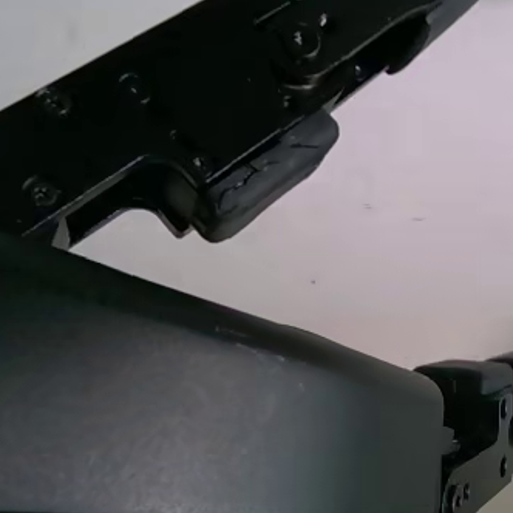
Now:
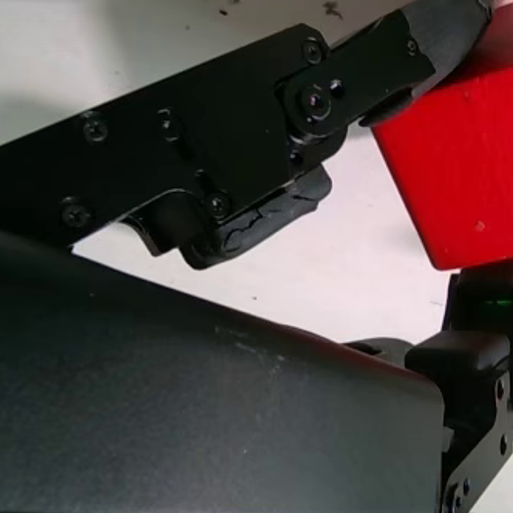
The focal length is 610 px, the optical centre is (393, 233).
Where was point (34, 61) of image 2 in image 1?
out of view
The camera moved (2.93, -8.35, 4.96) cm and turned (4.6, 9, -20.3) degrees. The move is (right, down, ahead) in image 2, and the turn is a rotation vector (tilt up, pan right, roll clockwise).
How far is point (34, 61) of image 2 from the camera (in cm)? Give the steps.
Match in image 1: out of view, so can't triangulate
Estimated depth ≈ 21.1 cm
